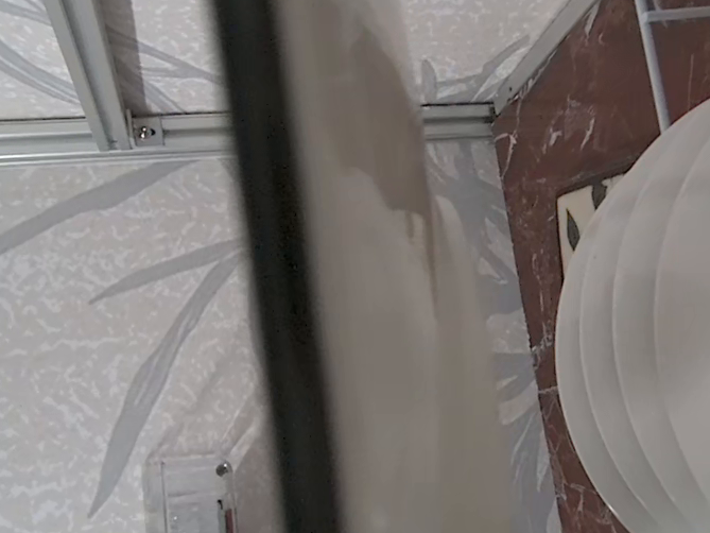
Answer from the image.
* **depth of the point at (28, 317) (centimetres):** 72.5
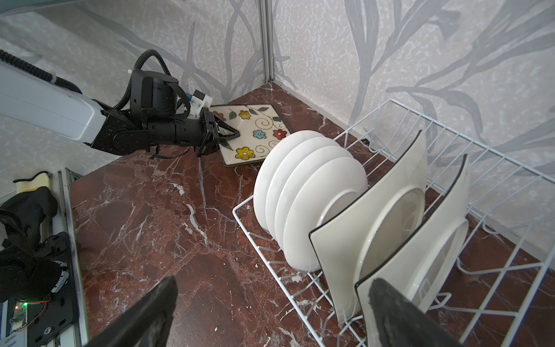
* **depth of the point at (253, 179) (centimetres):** 50.2
